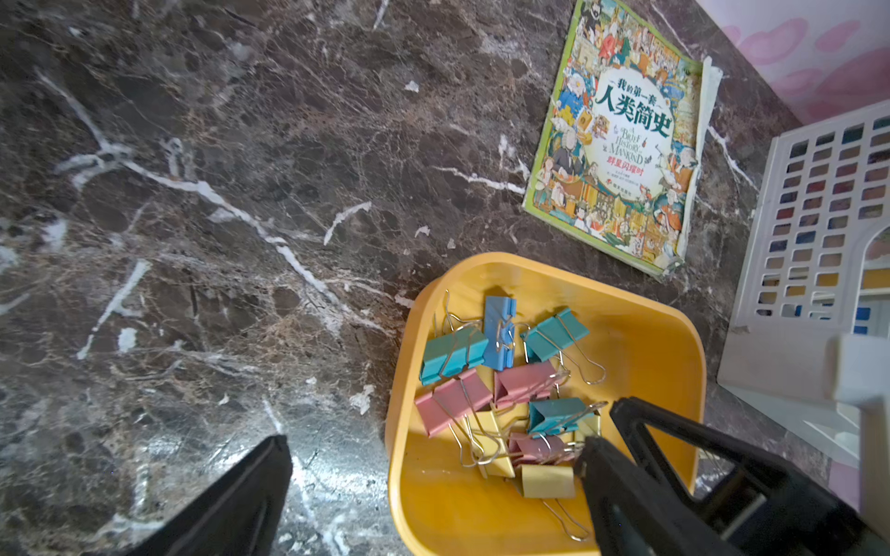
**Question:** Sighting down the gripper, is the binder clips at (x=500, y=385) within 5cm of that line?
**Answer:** No

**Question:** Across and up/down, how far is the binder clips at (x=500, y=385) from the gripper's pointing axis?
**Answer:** Right: 5cm, then down: 9cm

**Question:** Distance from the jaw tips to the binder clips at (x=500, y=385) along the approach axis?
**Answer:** 12cm

